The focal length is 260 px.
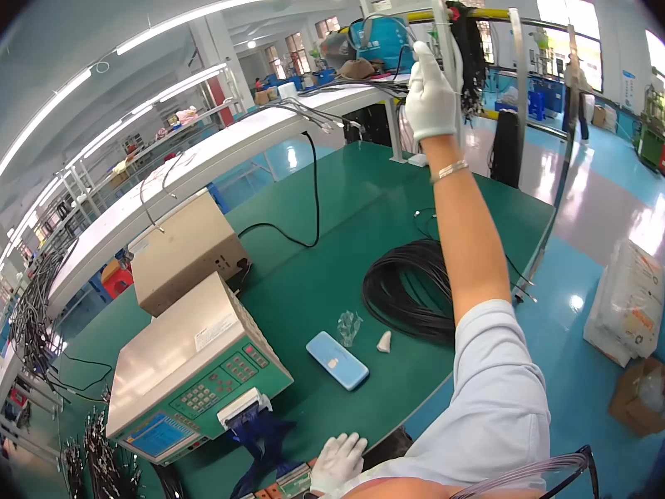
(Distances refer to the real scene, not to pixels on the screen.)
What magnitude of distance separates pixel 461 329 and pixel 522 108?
1.023 meters

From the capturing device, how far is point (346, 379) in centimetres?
49.0

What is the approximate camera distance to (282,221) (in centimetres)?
100.9

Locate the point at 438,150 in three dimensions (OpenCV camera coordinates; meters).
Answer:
(0.141, -0.134, 0.304)

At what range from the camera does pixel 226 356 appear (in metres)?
0.367

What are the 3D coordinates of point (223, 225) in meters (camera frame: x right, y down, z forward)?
(-0.391, -0.087, 0.859)

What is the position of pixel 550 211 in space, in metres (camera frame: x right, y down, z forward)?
(0.959, -0.173, 0.806)

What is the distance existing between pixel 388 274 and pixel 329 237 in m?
0.278

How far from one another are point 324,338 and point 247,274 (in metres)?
0.396

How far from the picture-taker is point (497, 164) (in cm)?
92.1

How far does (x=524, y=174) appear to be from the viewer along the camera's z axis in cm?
374.3

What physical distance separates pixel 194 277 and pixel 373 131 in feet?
5.079

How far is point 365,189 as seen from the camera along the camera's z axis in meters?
1.055

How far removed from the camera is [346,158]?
138.2 centimetres

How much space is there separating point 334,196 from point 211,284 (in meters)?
0.628

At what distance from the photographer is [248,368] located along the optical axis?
0.398 meters

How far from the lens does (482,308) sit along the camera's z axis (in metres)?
0.256
